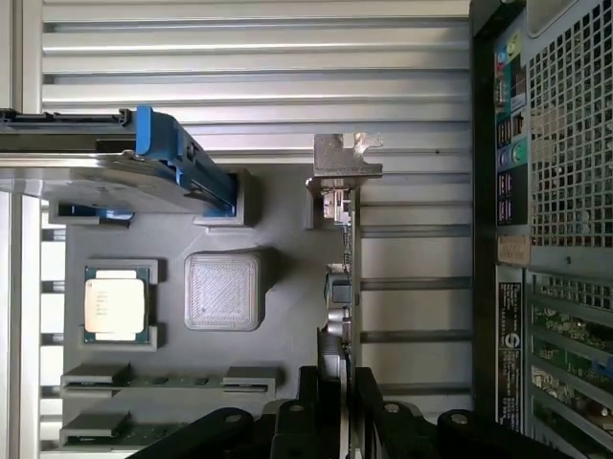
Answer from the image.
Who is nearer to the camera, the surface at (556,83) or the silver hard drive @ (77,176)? the silver hard drive @ (77,176)
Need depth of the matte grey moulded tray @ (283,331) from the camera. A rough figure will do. 278 mm
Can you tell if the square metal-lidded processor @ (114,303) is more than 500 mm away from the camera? nope
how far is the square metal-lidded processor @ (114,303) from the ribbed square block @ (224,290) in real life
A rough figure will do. 167 mm
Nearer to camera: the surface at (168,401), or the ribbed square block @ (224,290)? the ribbed square block @ (224,290)
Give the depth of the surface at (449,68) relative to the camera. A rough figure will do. 286 mm
